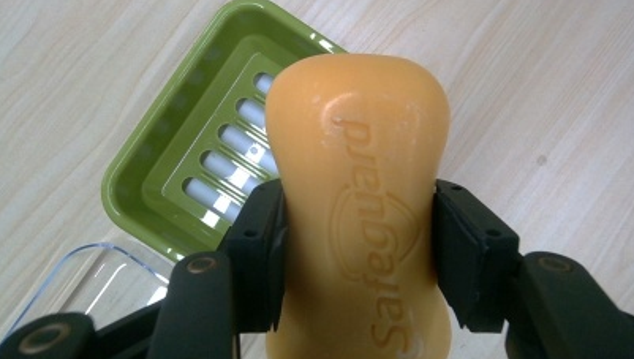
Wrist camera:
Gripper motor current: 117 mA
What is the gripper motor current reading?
The gripper motor current is 117 mA.
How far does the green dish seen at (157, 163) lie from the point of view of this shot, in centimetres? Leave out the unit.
17.5
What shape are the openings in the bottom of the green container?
Long slots with rounded ends
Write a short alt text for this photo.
A robot gripper holds an orange bar of soap above a light wooden surface, next to a green soap dish.
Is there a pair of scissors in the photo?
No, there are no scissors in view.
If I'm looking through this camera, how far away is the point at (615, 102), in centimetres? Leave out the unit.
20.8
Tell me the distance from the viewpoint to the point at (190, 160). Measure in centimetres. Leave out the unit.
18.3
